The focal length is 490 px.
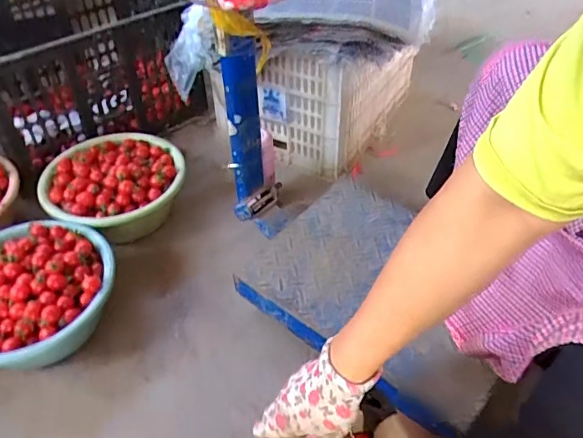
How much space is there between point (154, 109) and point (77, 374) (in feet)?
1.924

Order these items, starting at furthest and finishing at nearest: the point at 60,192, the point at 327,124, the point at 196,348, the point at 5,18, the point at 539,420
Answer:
the point at 5,18 > the point at 327,124 > the point at 60,192 > the point at 196,348 > the point at 539,420

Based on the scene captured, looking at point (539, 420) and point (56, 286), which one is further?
point (56, 286)

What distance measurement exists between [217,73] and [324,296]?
446mm

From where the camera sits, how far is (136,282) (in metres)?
0.850

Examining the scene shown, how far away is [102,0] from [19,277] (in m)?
0.745

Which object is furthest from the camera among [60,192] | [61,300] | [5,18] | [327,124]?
[5,18]

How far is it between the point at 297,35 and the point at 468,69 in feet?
2.727

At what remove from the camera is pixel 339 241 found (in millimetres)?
811

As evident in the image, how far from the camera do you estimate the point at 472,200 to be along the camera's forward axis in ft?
1.163

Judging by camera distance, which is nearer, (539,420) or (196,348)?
(539,420)

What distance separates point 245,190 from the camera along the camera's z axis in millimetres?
853

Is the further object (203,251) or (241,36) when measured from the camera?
(203,251)

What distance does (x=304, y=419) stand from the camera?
0.437 meters

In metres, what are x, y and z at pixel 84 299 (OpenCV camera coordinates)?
(-0.301, 0.117, 0.710)

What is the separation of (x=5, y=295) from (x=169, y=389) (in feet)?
0.899

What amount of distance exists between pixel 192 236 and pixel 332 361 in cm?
55.5

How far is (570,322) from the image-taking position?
36.0 cm

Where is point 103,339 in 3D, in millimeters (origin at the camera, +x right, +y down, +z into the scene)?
(-297, 191, 772)

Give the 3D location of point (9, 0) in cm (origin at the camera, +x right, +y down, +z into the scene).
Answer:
(-61.4, -47.5, 106.0)

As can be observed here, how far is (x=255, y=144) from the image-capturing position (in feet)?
2.587

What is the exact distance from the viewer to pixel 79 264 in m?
0.742

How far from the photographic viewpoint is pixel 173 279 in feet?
2.839
